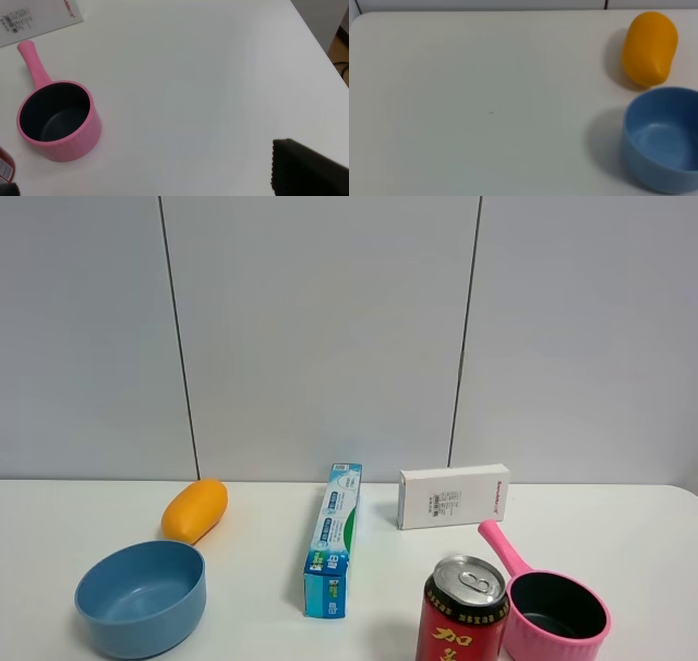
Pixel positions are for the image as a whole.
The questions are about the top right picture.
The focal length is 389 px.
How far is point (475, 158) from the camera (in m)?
0.451
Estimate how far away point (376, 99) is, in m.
0.513
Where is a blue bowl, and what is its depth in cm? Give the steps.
Location: (669, 138)
Edge pixels: (665, 87), (665, 192)
Span in pixels = 192 - 87 = 105 px
Actual span ≈ 11.6 cm
Distance from the camera = focal length × actual span / span in pixels = 389 × 11.6 / 105 = 43.0 cm
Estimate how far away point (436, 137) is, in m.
0.472
